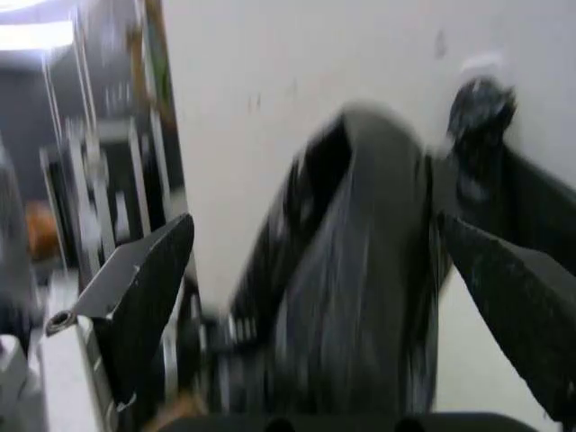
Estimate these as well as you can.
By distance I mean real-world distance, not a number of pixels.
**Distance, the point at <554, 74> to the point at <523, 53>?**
Estimated: 4.1 centimetres.

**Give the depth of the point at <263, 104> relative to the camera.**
About 66.5 centimetres.

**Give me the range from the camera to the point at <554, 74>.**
36.7 centimetres or so.

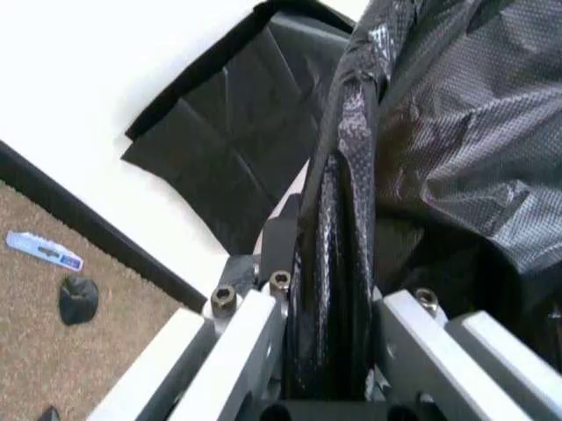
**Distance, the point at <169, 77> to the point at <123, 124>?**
Estimated: 9.2 centimetres.

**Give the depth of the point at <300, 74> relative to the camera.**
About 35.0 centimetres.

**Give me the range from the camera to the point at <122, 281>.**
55.0 centimetres or so.

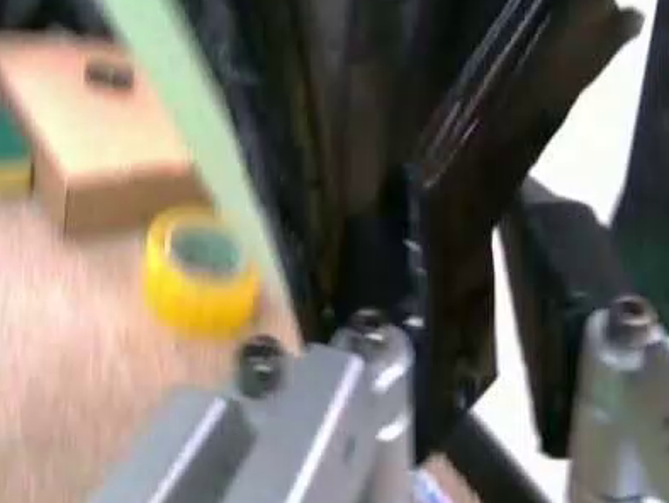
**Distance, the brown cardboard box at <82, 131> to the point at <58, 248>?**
Estimated: 11.6 centimetres.

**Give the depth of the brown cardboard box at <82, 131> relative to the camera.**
About 65.4 centimetres.

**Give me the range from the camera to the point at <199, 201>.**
69.8 centimetres or so.

